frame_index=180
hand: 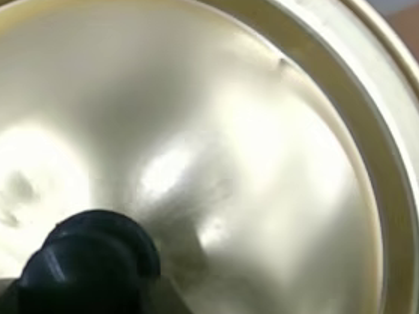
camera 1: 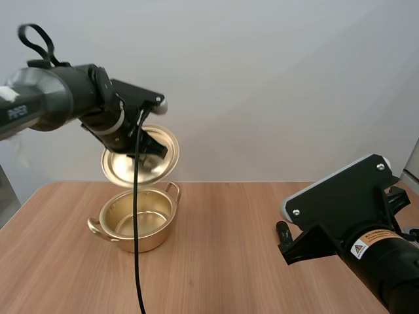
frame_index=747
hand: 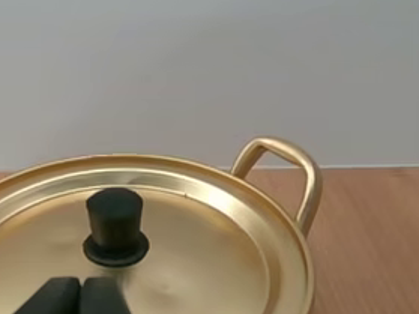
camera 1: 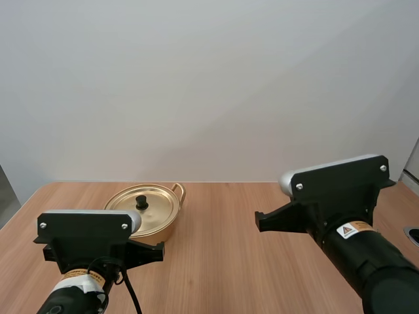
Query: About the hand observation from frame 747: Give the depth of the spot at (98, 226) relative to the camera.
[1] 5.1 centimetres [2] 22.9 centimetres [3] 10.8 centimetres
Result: 2
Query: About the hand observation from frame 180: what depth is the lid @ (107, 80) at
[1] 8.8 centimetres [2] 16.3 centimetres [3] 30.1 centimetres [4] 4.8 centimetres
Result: 2
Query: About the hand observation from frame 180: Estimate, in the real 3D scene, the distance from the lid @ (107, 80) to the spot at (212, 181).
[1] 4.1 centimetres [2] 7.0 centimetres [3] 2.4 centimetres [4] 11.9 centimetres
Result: 1
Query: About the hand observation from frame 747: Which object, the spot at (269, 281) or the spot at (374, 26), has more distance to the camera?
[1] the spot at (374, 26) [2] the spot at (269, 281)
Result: 1
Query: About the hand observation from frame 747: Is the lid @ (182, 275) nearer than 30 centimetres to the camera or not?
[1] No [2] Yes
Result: 2
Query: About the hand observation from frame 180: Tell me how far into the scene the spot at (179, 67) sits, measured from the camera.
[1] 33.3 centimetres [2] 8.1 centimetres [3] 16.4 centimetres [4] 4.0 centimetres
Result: 3
